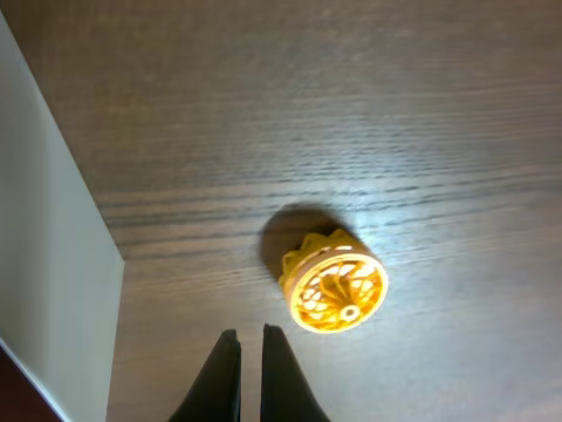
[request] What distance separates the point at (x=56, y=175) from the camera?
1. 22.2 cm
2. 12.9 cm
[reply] 2.
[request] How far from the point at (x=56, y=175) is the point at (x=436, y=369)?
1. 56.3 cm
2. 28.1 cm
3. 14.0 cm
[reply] 2.
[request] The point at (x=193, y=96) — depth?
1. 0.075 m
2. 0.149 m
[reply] 2.
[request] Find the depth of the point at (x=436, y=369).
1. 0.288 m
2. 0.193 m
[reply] 1.
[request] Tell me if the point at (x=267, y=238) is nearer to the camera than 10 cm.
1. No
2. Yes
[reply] 1.
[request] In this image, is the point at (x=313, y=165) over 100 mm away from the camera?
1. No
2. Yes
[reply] 2.
